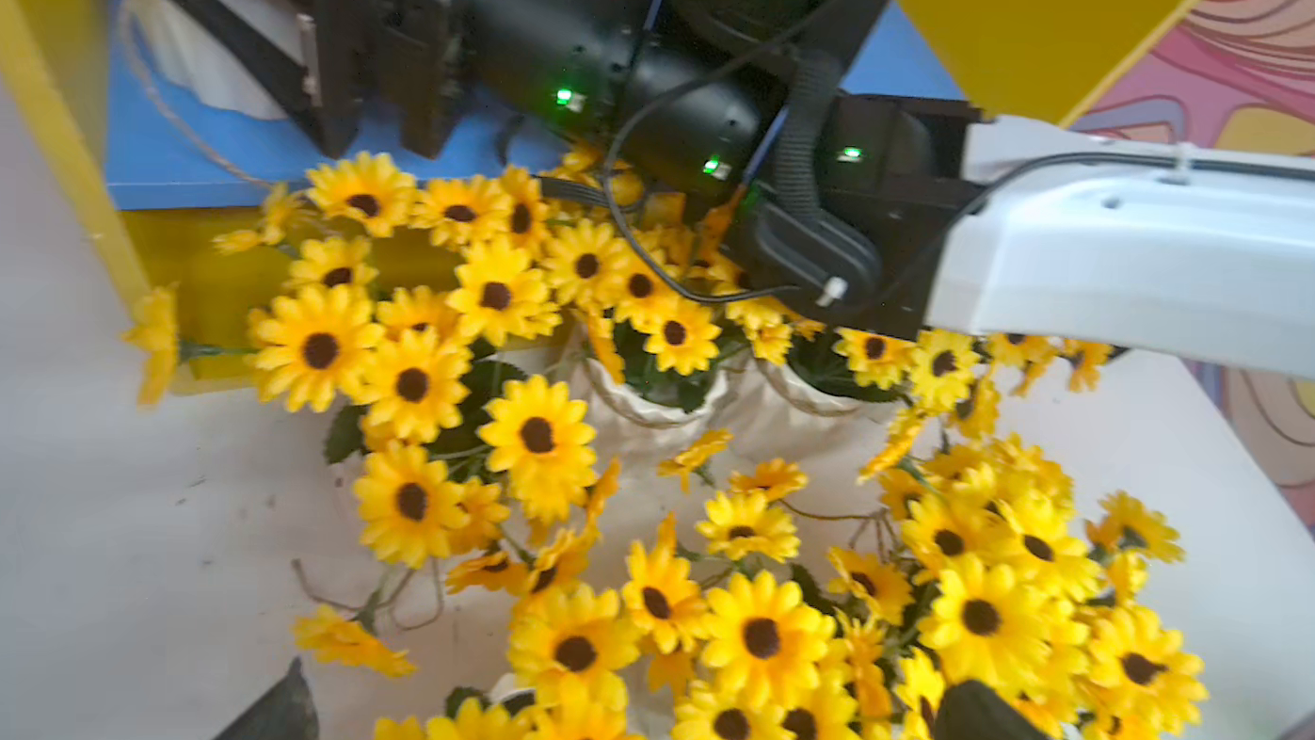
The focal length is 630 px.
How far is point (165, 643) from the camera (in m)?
0.274
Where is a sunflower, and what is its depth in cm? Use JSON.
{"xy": [320, 332], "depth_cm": 19.6}
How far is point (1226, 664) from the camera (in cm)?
44.7
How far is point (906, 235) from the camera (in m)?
0.206
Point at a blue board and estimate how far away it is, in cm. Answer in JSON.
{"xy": [157, 171], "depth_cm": 22.3}
